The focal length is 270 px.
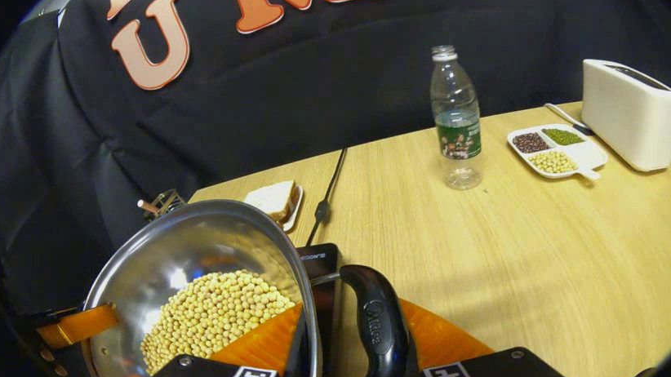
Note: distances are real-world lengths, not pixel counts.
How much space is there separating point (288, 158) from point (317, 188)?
241 millimetres

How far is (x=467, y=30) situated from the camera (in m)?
0.427

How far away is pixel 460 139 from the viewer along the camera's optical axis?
12.41 inches

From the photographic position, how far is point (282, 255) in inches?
6.05

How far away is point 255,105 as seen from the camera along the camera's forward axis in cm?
59.3

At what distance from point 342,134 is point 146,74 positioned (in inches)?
24.18

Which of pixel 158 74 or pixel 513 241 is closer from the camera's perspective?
pixel 513 241

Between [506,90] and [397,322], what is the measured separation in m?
0.680

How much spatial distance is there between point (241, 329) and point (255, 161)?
1.965ft

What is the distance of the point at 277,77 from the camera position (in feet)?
1.781

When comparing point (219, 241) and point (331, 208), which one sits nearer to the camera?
point (219, 241)

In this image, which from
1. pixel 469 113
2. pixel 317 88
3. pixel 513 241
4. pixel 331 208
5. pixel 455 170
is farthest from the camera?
pixel 317 88

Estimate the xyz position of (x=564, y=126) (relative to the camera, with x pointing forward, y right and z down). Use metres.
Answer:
(0.366, 0.473, -0.149)

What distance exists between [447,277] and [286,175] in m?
0.425

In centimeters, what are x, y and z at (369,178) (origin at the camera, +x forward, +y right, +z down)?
(46.1, 6.0, -2.1)

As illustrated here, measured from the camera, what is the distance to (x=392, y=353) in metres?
0.075

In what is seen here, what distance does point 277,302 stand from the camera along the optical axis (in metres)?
0.177

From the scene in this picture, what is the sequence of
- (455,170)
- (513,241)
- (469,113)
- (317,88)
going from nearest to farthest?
(513,241) < (469,113) < (455,170) < (317,88)

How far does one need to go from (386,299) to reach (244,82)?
61.7 cm

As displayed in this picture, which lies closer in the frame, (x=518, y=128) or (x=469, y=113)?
(x=469, y=113)

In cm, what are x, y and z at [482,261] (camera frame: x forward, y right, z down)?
(25.2, 16.7, 9.5)

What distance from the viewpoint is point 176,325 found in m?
0.176

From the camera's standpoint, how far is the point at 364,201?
16.33 inches
